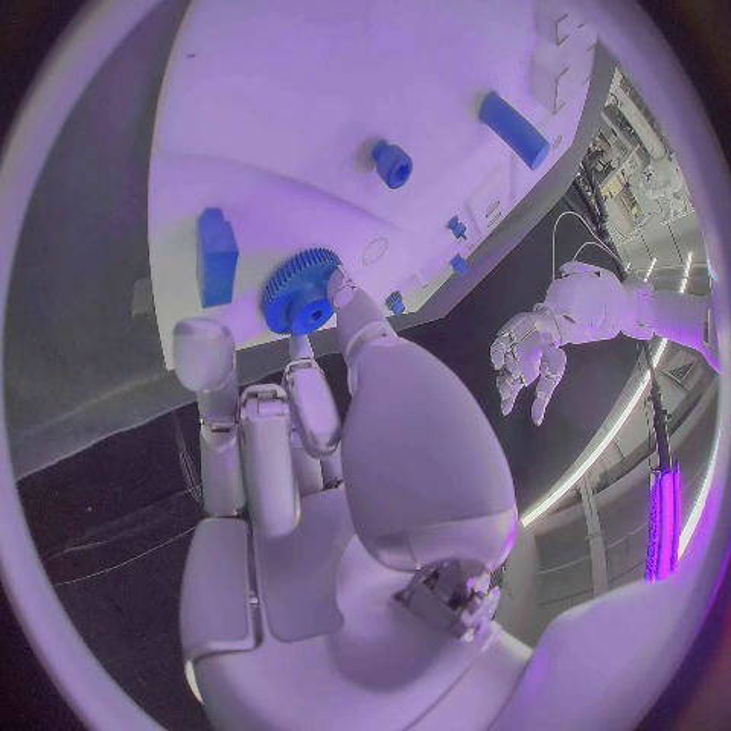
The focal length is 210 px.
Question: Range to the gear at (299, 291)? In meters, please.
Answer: 0.118 meters

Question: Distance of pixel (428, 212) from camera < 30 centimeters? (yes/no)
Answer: yes

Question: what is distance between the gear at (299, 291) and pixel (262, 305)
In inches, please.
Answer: 1.0 inches

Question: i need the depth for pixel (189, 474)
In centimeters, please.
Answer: 43.6 centimeters

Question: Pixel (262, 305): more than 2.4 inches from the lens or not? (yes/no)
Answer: yes

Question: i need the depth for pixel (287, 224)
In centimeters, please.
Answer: 8.8 centimeters

